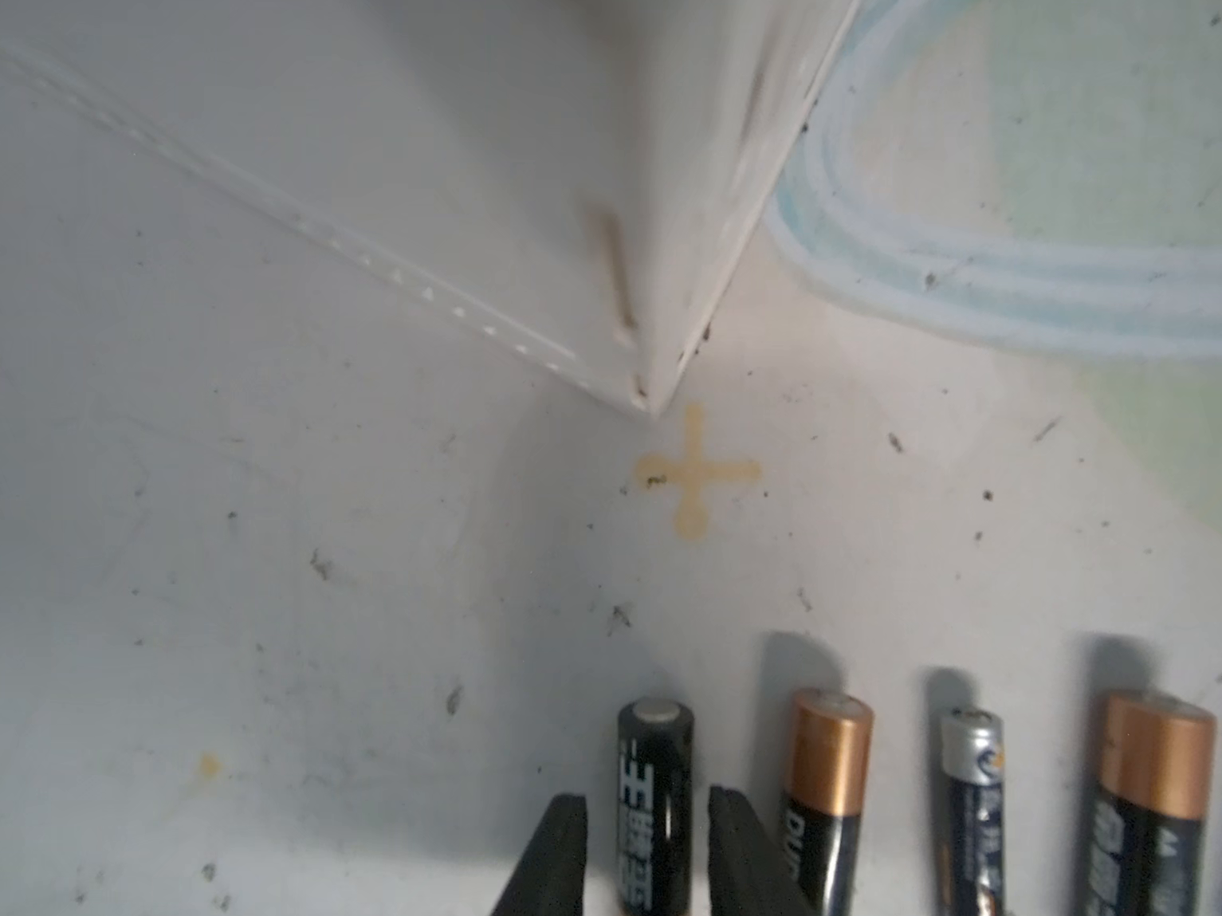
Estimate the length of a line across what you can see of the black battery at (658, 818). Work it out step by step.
Physical size ≈ 1.3 cm
Opposite edges: (617, 818), (691, 818)
Size in the image = 691 - 617 = 74 px
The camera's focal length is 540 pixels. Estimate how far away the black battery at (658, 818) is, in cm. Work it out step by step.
Distance = focal length * physical size / size in the image = 540 * 1.3 / 74 = 9.5 cm
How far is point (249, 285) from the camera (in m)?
0.106
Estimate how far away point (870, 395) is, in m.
0.101
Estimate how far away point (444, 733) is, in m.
0.105
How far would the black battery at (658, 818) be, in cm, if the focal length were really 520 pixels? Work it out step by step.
Distance = focal length * physical size / size in the image = 520 * 1.3 / 74 = 9.1 cm
